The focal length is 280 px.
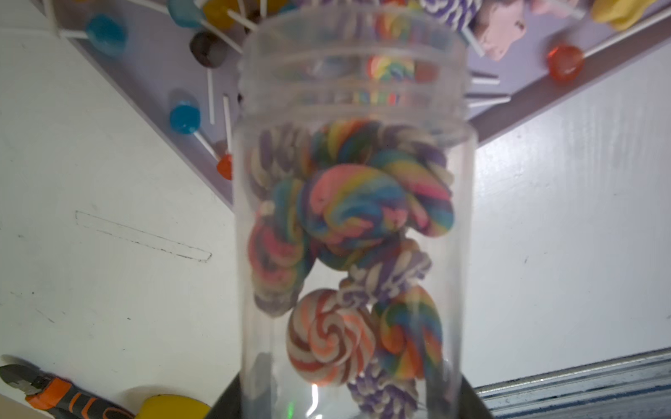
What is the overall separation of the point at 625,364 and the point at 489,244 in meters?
0.223

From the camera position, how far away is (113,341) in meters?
0.281

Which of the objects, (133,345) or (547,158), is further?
(133,345)

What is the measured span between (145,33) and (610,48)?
22.1cm

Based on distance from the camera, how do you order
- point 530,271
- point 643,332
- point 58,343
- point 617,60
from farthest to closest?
point 58,343 → point 643,332 → point 530,271 → point 617,60

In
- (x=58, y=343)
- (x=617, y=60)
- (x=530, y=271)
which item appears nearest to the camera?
(x=617, y=60)

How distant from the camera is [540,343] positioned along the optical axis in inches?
9.99

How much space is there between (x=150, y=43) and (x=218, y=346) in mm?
243

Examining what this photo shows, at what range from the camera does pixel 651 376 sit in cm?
27.0

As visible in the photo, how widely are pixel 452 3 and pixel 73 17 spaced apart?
17.1 centimetres

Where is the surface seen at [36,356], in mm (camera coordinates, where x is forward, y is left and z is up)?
(298, 298, -138)

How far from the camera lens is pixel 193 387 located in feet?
1.054

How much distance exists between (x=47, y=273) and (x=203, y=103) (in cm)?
20.1

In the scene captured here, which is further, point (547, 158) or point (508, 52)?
point (547, 158)

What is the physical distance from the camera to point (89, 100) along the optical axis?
16.0 cm

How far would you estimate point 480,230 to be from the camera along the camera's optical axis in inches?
7.51

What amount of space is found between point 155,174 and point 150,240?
0.055 m

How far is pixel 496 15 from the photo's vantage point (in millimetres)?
117

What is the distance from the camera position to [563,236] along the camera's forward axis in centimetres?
19.0

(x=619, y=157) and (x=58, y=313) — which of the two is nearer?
(x=619, y=157)

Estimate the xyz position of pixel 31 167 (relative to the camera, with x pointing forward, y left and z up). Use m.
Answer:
(0.184, 0.186, 0.024)

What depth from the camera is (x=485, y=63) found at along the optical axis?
134 mm

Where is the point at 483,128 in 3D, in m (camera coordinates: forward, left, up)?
(0.149, -0.080, 0.041)
